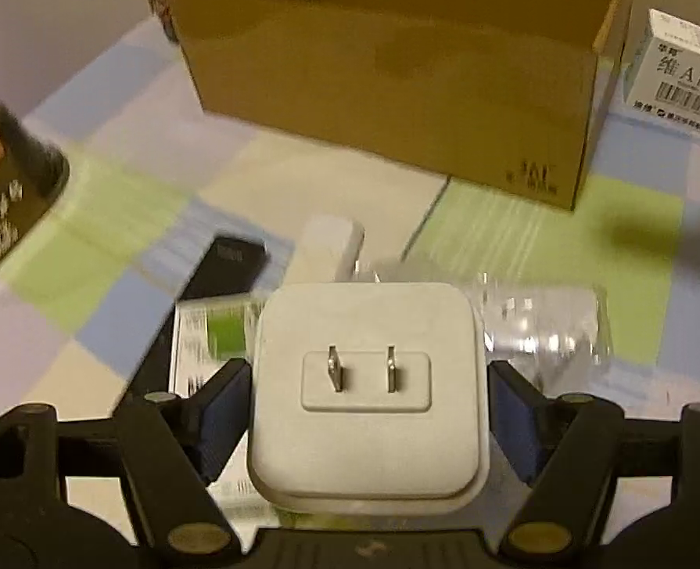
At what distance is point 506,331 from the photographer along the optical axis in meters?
0.31

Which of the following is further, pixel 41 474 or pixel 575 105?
pixel 575 105

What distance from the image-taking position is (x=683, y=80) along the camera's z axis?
197 mm

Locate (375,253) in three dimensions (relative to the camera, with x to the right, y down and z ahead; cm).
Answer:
(1.6, -2.0, 38.4)

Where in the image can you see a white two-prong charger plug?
(366, 394)

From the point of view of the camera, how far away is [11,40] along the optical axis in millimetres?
946

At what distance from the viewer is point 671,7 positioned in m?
0.79

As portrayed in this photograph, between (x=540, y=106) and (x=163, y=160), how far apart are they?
0.31 metres

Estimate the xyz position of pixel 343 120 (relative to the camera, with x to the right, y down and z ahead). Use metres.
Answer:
(-0.005, -0.122, 0.422)

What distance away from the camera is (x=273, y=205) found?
422 mm

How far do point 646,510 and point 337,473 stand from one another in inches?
8.32

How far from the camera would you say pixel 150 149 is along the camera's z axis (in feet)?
1.58

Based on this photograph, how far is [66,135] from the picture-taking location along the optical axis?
1.706 feet

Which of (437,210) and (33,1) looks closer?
(437,210)

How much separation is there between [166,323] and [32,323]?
12.1cm

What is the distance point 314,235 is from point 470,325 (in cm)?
24.8

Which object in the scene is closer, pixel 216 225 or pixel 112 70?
pixel 216 225

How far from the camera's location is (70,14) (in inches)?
31.36
